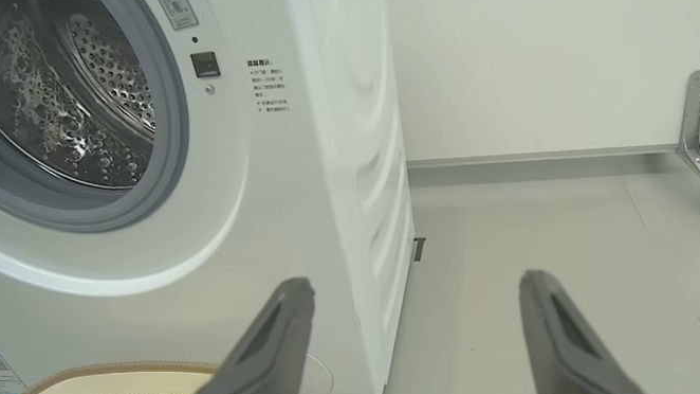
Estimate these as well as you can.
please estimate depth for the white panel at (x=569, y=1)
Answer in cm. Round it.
~96 cm
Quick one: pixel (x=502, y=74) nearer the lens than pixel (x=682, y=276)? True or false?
false
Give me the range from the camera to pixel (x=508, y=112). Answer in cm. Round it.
~108 cm
